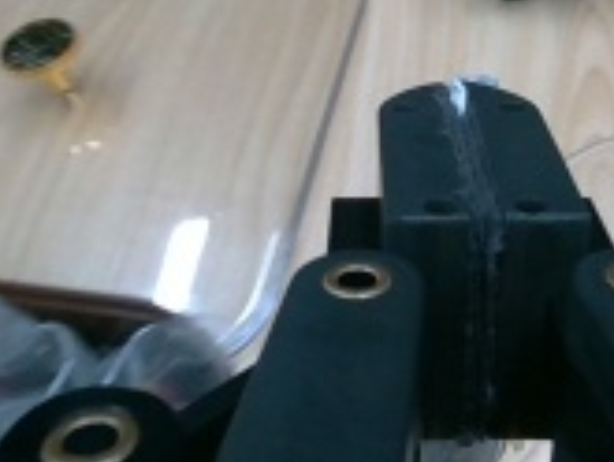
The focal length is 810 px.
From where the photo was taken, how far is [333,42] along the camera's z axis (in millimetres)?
366

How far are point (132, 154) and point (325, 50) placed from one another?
0.097m

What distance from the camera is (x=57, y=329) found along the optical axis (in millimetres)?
225

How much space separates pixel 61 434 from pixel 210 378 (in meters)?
0.147

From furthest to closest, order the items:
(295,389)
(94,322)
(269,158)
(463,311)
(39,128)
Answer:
(39,128)
(269,158)
(94,322)
(463,311)
(295,389)

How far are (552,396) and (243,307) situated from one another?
214 mm

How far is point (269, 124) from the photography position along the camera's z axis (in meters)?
0.345

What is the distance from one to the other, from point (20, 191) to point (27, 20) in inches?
4.45

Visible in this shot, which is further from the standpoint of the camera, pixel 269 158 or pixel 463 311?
pixel 269 158

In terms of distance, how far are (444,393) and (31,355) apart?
15.5 centimetres

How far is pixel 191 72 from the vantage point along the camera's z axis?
0.372m

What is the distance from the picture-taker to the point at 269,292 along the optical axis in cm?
29.8

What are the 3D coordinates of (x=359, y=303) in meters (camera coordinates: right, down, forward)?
(0.005, 0.007, 0.076)

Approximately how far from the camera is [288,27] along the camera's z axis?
37.8 centimetres

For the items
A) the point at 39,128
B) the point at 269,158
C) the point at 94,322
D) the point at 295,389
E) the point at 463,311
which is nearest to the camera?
the point at 295,389

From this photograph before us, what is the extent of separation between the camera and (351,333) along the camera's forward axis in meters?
0.072

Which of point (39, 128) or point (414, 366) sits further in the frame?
point (39, 128)

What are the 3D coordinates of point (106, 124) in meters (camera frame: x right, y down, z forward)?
(-0.087, -0.047, 0.363)

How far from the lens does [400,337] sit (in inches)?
2.78

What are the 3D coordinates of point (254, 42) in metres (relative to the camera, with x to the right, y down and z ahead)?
(-0.023, -0.087, 0.375)

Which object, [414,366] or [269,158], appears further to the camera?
[269,158]

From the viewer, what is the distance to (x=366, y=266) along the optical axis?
0.267 feet

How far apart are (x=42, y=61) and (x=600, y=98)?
232mm
